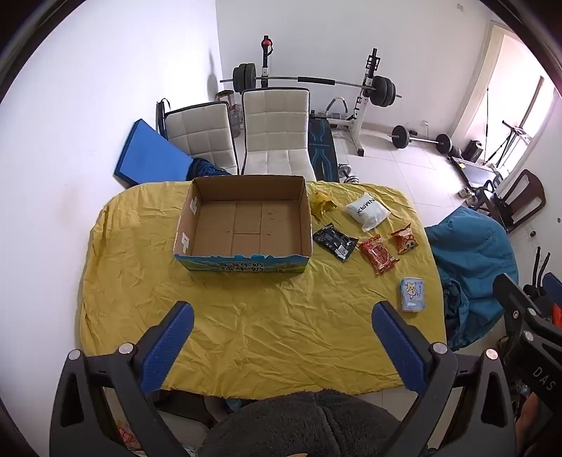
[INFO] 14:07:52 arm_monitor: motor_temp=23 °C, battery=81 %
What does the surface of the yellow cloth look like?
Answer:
Plain and wrinkled
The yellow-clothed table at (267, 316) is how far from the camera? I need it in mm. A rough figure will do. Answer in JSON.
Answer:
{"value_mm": 484}
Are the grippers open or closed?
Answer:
Open
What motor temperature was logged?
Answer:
The logged motor temperature was 23 °C.
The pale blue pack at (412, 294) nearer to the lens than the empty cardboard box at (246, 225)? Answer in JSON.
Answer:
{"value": true}
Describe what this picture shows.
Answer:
Black robot grippers reach toward a table covered in yellow cloth that holds an open cardboard box and several small packets, with chairs and weightlifting equipment in the background.
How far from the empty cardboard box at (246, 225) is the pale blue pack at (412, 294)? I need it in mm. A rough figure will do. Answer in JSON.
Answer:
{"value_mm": 496}
